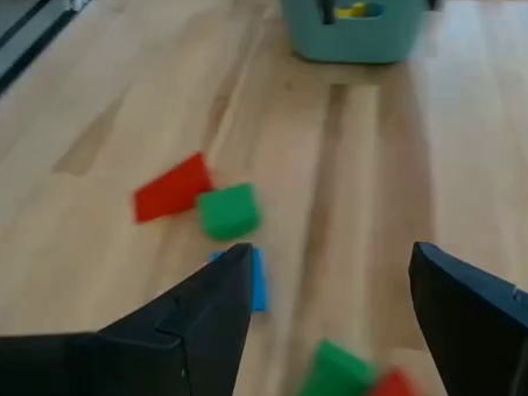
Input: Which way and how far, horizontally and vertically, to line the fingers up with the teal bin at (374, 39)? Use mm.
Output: 55 millimetres to the right and 66 millimetres up, then it's aligned.
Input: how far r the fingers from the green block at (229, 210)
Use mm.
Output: approx 154 millimetres
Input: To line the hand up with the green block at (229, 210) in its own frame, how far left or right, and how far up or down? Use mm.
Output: The in-plane displacement from the gripper axis to the green block at (229, 210) amounts to 58 millimetres to the left and 43 millimetres down.
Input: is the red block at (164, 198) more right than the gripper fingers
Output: No.
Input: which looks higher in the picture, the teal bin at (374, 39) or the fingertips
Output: The teal bin at (374, 39) is higher in the picture.
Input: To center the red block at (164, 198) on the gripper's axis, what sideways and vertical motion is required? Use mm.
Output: The in-plane displacement from the gripper axis to the red block at (164, 198) amounts to 108 millimetres to the left and 43 millimetres down.
